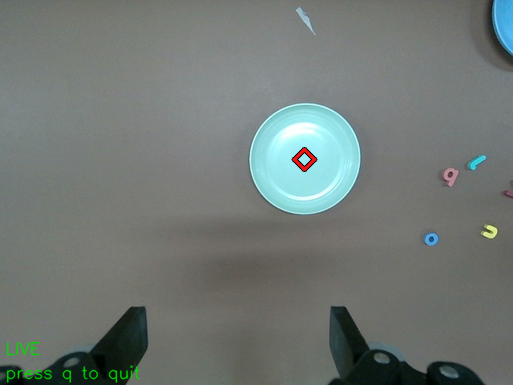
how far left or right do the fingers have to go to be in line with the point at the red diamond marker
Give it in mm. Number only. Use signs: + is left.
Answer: -94
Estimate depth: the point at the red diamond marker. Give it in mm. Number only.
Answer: 572
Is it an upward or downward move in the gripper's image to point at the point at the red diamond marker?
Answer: up
